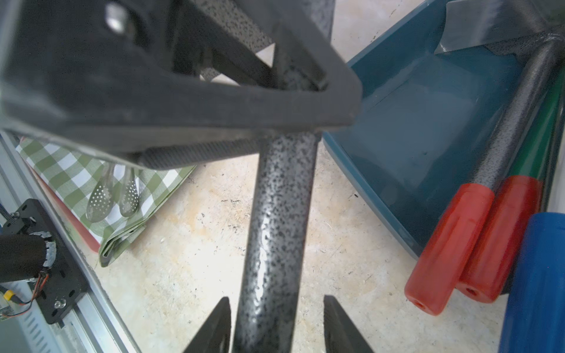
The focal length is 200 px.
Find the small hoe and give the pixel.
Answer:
[281, 214]

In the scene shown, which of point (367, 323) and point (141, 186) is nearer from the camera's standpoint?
point (367, 323)

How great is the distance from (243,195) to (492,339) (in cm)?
32.2

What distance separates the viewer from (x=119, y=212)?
29.2cm

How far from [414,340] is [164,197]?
1.158ft

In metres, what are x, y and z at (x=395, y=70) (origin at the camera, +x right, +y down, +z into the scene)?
(0.153, -0.143, 0.259)

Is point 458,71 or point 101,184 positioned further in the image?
point 101,184

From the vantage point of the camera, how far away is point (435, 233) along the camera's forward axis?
0.539 ft

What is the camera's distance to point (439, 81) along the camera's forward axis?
26.8cm

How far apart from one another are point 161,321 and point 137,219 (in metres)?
0.137

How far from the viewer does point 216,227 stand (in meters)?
0.288

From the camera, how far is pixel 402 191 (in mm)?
251

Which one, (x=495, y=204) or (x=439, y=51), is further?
(x=439, y=51)

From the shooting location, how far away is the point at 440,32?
9.77 inches

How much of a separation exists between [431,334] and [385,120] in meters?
0.243

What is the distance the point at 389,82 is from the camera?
10.55 inches

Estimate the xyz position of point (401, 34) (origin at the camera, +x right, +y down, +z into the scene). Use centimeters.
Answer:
(13.3, -15.5, 21.5)

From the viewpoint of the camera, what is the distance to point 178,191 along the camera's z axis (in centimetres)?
31.0
